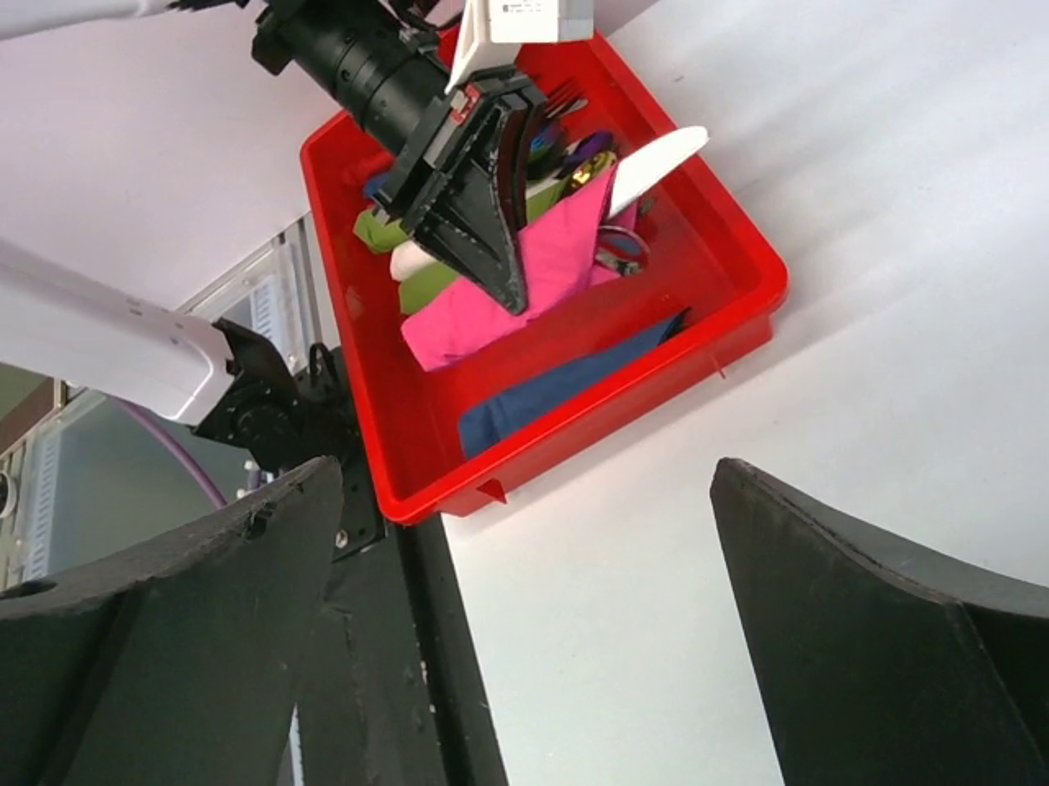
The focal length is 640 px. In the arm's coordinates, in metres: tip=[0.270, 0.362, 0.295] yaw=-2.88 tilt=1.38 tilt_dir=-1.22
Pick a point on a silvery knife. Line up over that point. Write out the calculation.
Silvery knife: pixel (659, 161)
Going straight down, the gripper lands at: (741, 620)
Error right in the image ≈ 0.019 m (as if seen from straight overhead; perspective puts the point's pixel left of the landing spot)
Error up in the image ≈ 0.193 m
Image right, in the arm's axes = (cos(yaw), sin(yaw)) = (cos(-2.88), sin(-2.88)) = (-0.966, -0.259)
Image up, in the arm's axes = (-sin(yaw), cos(yaw)) = (0.259, -0.966)
Move = error right × image right + error up × image up = 0.019 × (-0.966, -0.259) + 0.193 × (0.259, -0.966) = (0.032, -0.191) m
Goal = tip + move = (0.270, 0.362) + (0.032, -0.191) = (0.302, 0.171) m
Length of the move = √(0.032² + (-0.191)²) = 0.194 m
Already lined up (within 0.02 m)? 0.194 ≥ 0.02, so no
